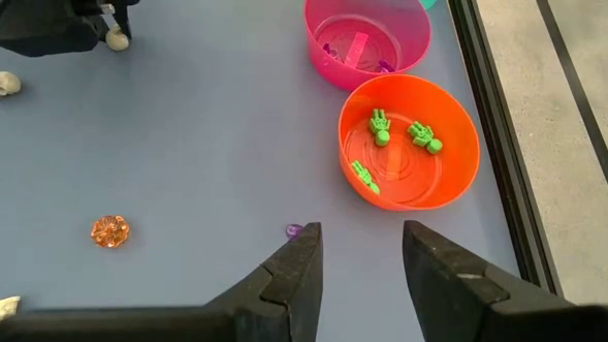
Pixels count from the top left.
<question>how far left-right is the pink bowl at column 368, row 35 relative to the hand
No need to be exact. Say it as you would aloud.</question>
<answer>twenty-nine millimetres to the right</answer>
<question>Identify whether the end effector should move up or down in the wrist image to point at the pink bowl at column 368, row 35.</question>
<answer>up</answer>
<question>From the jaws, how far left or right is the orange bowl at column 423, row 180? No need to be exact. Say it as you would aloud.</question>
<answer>seventy-four millimetres to the right</answer>
